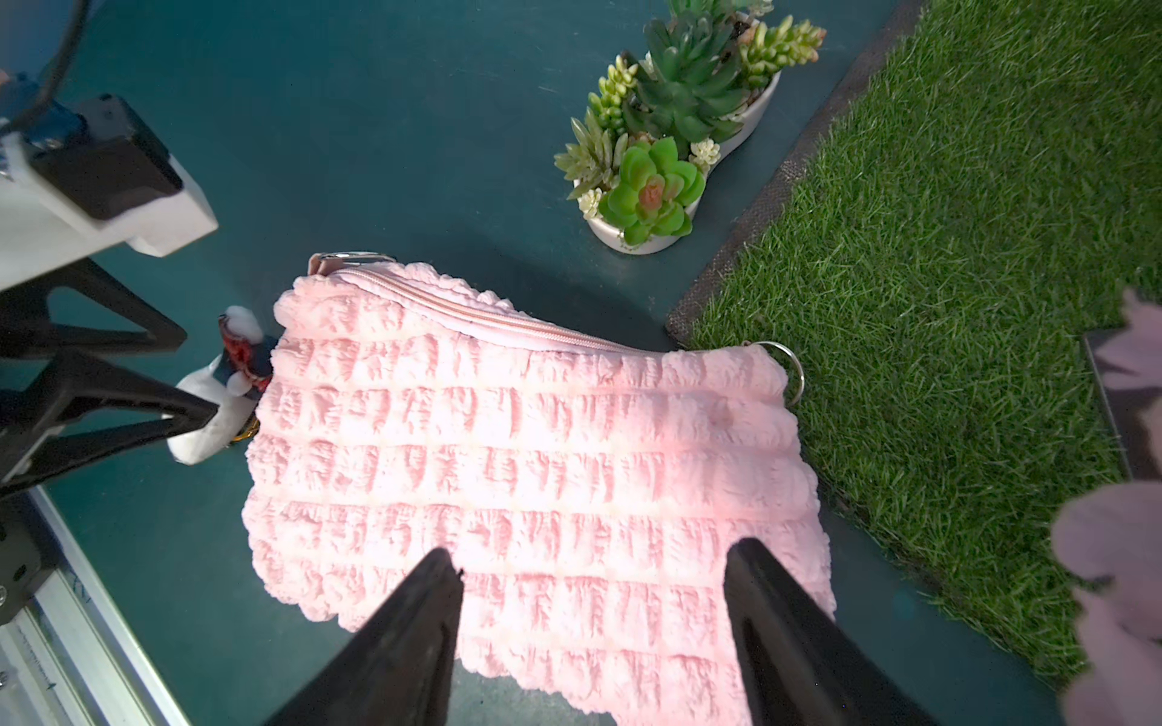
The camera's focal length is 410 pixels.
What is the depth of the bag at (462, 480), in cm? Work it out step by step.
Physical span ≈ 28.8 cm
Endpoints: (260, 431), (829, 569)
Span in pixels = √((829 − 260)² + (569 − 431)²) = 585 px
Depth = focal length × physical span / span in pixels = 410 × 28.8 / 585 = 20.2 cm
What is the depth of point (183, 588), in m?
0.275
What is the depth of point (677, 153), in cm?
23.2
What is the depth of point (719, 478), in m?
0.183
